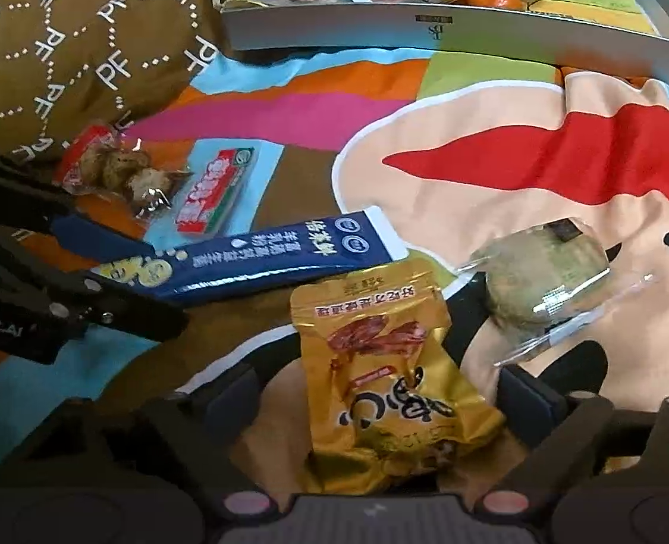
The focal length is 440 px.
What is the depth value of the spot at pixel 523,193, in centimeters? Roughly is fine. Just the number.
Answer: 20
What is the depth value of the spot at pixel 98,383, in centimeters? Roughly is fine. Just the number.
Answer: 16
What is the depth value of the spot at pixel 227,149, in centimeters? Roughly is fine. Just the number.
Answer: 24
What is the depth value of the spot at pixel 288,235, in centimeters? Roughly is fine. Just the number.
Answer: 20
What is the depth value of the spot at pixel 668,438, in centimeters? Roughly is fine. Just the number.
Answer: 6
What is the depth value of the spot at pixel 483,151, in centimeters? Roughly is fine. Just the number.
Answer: 21
